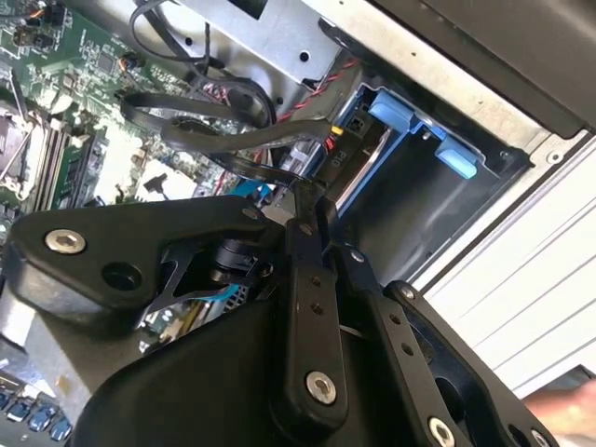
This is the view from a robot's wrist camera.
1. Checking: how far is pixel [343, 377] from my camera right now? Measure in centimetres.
Around 7.1 cm.
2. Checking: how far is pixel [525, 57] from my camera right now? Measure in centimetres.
Around 11.2 cm.
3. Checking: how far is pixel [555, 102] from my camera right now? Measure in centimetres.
Around 11.7 cm.
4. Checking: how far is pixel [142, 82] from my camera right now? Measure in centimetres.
Around 29.0 cm.
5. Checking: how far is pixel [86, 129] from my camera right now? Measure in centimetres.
Around 31.6 cm.
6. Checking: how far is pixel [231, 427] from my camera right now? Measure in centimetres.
Around 6.0 cm.
